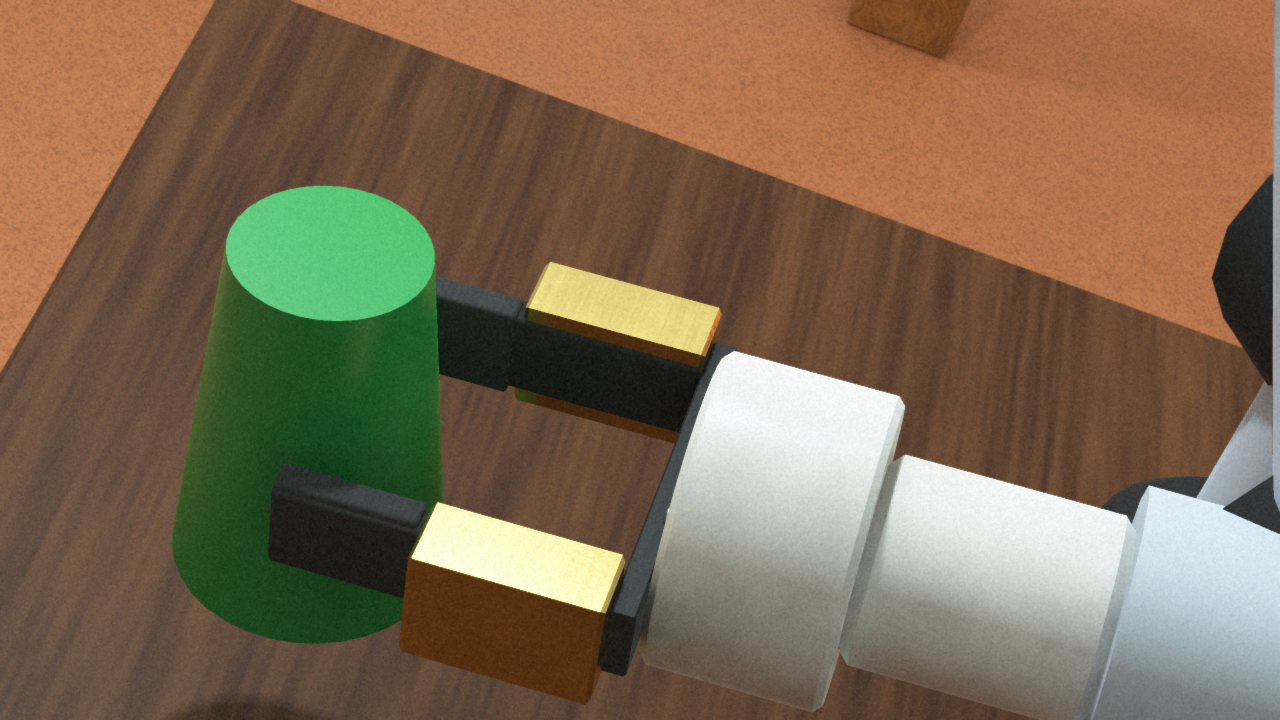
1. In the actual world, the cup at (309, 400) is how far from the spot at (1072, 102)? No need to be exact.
1746 millimeters
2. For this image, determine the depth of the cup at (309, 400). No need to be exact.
646 millimeters
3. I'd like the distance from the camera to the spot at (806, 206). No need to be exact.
1002 millimeters
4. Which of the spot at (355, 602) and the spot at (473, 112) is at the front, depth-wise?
The spot at (355, 602)
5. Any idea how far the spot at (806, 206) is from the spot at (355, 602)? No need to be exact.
358 millimeters
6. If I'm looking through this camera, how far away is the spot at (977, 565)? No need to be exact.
640 millimeters
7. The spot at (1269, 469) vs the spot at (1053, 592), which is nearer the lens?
The spot at (1053, 592)
